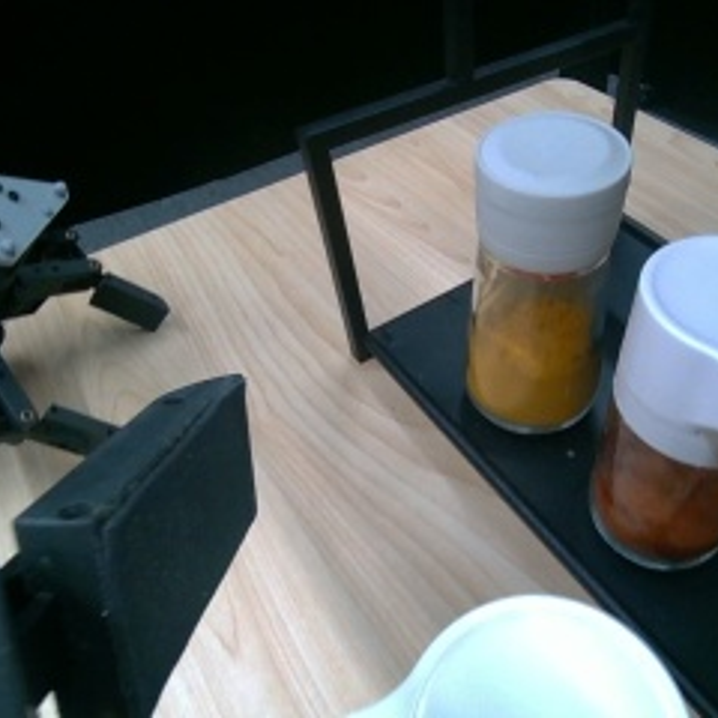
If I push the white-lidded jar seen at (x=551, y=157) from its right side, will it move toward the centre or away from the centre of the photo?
toward the centre
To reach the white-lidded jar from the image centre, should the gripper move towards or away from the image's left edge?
away from
